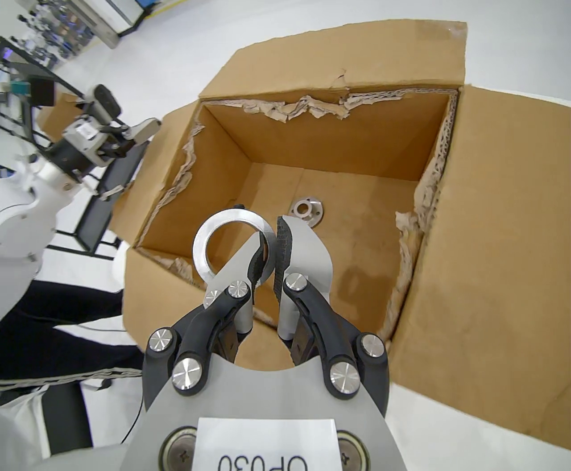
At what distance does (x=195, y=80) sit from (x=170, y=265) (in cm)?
228.5

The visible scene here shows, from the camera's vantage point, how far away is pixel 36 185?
0.851ft

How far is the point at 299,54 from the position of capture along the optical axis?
0.826 ft

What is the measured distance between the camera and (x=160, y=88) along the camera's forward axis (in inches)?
85.02

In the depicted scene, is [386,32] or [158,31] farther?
[158,31]

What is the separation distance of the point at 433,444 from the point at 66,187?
568mm

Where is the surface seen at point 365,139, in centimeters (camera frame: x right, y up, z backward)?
(11.1, 11.0, -25.2)

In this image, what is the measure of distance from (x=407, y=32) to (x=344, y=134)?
4.65 inches

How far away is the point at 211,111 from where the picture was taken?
1.024ft

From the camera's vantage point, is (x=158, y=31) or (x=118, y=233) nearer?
(x=118, y=233)

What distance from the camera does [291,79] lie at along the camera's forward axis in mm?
237

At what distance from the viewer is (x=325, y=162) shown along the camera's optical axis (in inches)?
13.29

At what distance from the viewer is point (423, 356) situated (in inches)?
5.00

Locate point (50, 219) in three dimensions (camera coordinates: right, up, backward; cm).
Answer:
(-30.5, 1.6, -28.0)

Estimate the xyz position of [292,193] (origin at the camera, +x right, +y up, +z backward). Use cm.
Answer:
(3.2, 6.3, -37.7)

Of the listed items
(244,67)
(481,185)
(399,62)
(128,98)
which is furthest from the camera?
(128,98)

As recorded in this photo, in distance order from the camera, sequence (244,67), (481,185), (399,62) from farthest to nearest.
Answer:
(244,67) > (399,62) > (481,185)

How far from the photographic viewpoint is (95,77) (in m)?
3.213

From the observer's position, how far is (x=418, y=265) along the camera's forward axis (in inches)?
5.54

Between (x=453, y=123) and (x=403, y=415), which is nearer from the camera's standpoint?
(x=453, y=123)

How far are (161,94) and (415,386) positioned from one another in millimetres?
2769

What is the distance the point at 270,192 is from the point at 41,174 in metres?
0.325

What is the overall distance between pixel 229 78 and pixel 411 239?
1.006 ft
